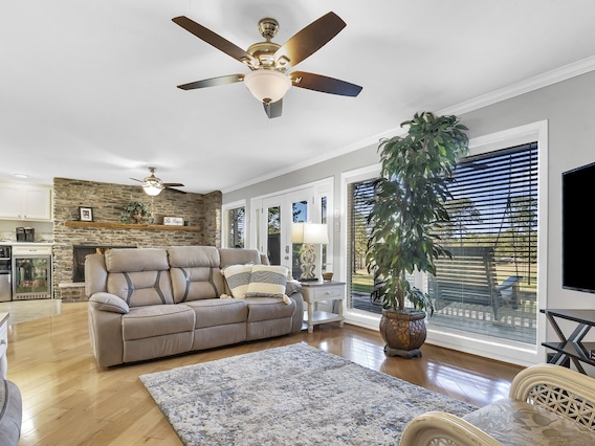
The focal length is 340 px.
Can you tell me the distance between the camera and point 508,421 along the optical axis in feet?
3.89

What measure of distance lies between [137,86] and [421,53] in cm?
234

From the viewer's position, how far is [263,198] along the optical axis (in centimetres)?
677

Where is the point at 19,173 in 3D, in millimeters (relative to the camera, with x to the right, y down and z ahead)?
(-5133, -920, 6371)

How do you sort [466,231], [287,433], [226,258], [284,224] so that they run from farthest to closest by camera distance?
[284,224] → [226,258] → [466,231] → [287,433]

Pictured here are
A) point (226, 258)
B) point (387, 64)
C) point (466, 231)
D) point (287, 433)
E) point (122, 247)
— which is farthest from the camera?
point (122, 247)

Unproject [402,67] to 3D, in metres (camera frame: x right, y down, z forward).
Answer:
(0.82, -1.21, 2.68)

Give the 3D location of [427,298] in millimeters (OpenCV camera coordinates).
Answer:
(1269, 739, 3348)

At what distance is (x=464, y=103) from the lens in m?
3.35

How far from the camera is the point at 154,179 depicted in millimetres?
5781

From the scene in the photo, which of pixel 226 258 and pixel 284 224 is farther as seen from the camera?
pixel 284 224

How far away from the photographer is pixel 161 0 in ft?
6.34

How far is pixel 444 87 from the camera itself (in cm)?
303

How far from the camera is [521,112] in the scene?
2.99m

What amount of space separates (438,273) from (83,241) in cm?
698

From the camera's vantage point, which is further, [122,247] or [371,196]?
[122,247]

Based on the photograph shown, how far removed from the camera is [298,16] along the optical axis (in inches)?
81.9

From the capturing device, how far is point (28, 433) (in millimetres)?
1949

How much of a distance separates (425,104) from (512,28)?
1.19m

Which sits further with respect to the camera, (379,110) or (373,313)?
(373,313)

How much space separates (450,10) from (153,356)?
11.5 ft

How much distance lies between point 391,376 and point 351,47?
250 cm

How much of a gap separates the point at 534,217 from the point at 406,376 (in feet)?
5.72
